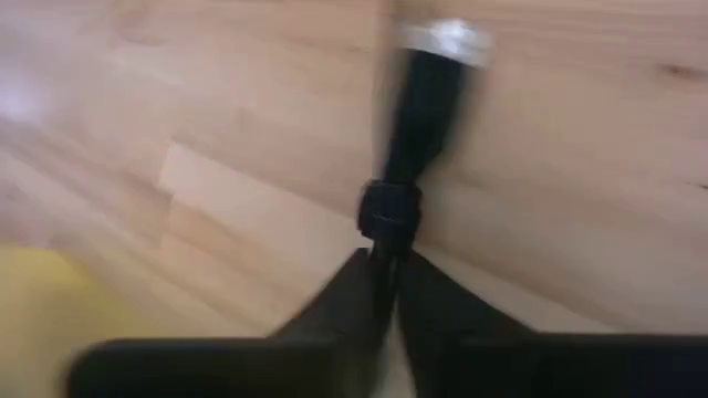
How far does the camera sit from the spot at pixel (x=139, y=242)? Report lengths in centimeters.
16.9 cm
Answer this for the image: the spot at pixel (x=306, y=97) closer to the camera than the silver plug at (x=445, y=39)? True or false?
false
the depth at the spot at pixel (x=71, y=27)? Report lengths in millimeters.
203 mm
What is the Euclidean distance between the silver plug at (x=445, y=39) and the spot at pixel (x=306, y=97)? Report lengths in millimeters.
53 mm
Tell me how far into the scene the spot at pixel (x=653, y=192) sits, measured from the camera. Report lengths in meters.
0.091 m
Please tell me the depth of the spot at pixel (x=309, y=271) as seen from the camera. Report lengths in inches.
5.1 in
